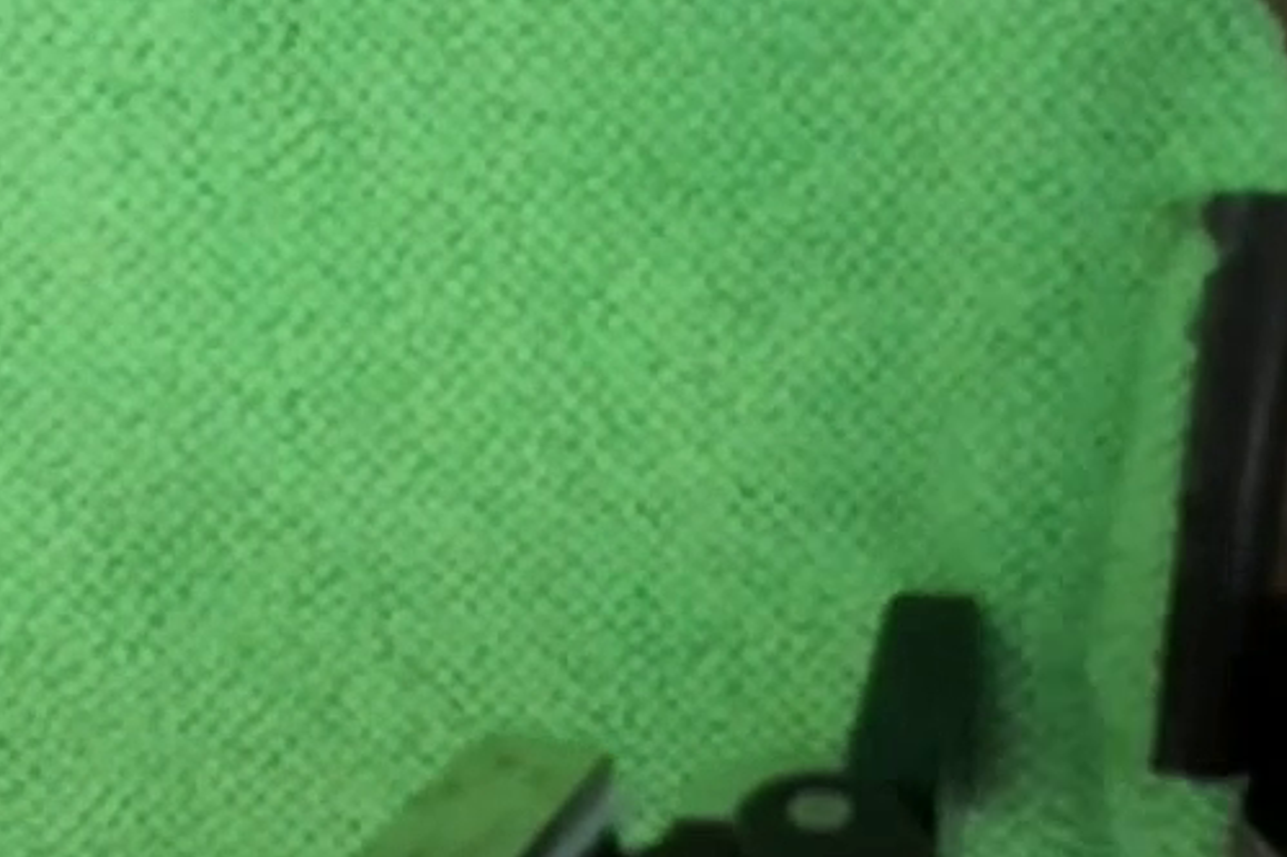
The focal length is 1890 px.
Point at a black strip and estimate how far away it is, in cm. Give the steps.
Pixel: (1241, 489)
Opposite edges: (1211, 779), (1268, 195)
Apparent size = √((1268 - 1211)² + (779 - 195)²) = 587 px
Real size ≈ 4.8 cm
Depth = focal length · real size / apparent size = 1890 · 4.8 / 587 = 15.5 cm
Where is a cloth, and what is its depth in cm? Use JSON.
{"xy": [197, 231], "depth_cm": 15.5}
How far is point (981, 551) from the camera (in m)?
0.160
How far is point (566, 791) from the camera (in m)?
0.120
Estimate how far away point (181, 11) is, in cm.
15.1
